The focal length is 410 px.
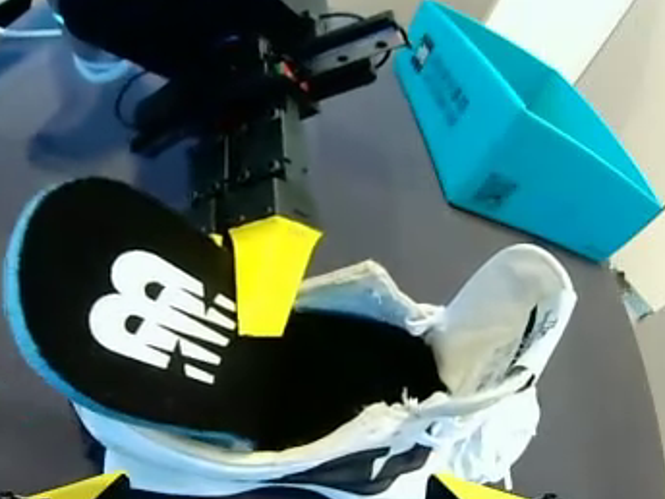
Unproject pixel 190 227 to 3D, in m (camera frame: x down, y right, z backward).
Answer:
(-0.007, -0.041, -0.115)

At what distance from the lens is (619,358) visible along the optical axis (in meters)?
0.415

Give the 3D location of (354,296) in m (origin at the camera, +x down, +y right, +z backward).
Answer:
(0.019, 0.009, -0.168)

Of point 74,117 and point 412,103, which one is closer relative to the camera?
point 74,117

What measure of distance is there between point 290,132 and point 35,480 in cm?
22.0

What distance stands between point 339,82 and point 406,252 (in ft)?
0.755

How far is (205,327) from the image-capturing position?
113 mm

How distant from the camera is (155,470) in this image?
0.166 metres

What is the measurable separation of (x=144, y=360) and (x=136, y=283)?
0.020 meters

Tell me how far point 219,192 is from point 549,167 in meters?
0.372

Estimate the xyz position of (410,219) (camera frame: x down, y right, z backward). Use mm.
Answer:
(-31, 76, -394)

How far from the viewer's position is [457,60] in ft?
1.491

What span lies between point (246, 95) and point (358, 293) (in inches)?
3.55

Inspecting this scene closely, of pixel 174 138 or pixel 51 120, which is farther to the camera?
pixel 51 120

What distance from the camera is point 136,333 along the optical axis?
0.297 ft

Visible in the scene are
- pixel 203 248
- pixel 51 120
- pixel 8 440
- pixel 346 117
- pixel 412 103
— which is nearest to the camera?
pixel 203 248

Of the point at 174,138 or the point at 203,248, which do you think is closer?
the point at 203,248

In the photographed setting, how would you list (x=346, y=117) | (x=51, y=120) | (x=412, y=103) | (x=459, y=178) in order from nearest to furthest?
(x=51, y=120) → (x=459, y=178) → (x=346, y=117) → (x=412, y=103)

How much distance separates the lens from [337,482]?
168 mm

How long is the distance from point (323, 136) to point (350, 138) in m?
0.033

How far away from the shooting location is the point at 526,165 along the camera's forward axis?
1.270ft

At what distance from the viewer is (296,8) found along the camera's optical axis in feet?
0.450

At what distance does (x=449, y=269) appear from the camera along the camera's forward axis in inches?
14.58
